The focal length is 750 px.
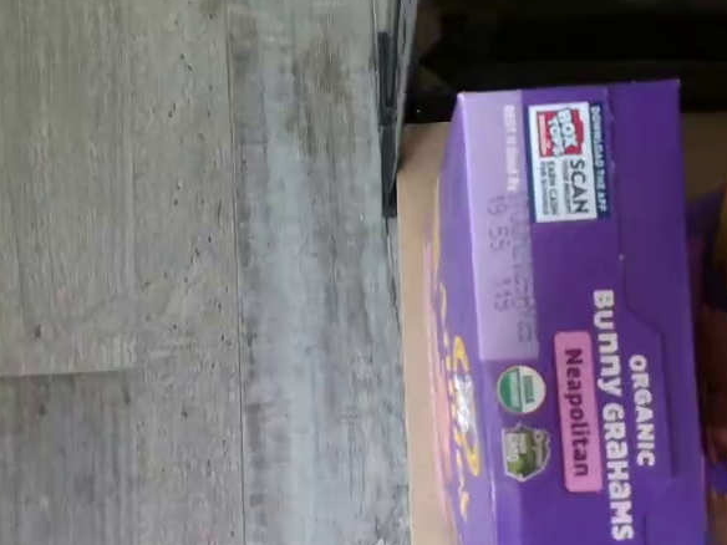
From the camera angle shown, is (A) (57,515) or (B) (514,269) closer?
(B) (514,269)

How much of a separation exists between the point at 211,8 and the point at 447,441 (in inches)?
12.71

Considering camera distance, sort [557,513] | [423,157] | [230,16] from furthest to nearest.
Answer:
[230,16]
[423,157]
[557,513]

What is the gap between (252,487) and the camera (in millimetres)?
415

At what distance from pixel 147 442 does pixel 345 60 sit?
24.6cm

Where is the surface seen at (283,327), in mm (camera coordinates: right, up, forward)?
(-46, -31, 426)

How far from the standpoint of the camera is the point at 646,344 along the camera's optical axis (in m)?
0.151

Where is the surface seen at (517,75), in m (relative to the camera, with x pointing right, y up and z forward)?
(0.065, 0.083, 0.317)

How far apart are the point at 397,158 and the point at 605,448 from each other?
0.682 feet

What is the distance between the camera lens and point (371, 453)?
418mm

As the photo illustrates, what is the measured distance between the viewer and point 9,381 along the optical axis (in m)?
0.421

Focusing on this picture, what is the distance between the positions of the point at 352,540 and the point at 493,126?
0.313m

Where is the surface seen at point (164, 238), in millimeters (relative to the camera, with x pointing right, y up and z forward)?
(-113, 19, 432)

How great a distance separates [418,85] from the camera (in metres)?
0.327

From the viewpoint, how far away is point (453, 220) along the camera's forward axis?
18.4 centimetres

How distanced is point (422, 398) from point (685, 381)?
0.205 meters

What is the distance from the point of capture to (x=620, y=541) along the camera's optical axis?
0.147m

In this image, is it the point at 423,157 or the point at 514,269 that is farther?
the point at 423,157

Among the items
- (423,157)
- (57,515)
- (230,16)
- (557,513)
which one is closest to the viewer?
(557,513)

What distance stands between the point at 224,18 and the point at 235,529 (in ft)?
0.958

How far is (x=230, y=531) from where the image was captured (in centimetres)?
41.2

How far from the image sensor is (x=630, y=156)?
156mm

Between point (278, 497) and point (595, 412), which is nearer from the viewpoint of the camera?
point (595, 412)
